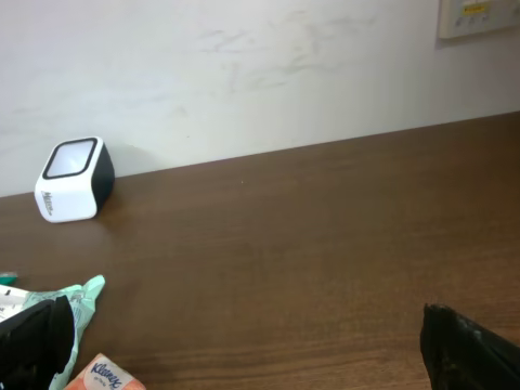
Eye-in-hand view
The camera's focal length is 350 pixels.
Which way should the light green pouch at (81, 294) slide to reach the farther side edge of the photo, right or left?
right
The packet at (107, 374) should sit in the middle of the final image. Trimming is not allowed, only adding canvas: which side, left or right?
left
